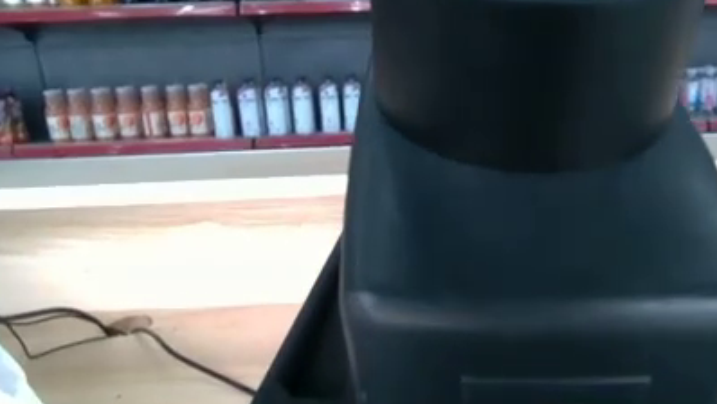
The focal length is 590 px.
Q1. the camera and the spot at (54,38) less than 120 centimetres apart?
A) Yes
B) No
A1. B

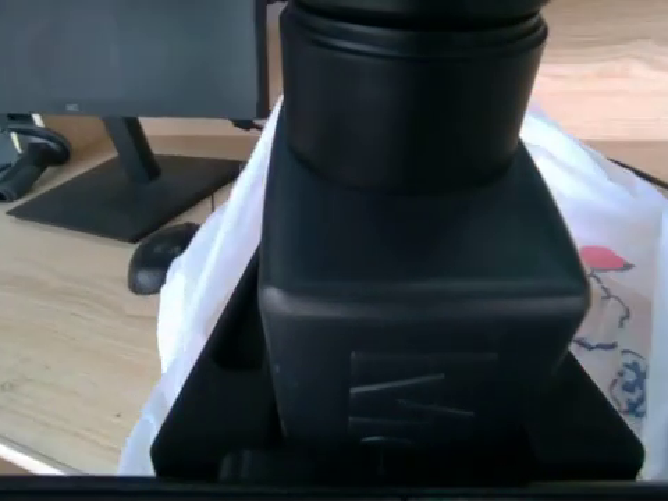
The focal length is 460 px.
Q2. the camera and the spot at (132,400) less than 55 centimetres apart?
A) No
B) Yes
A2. B

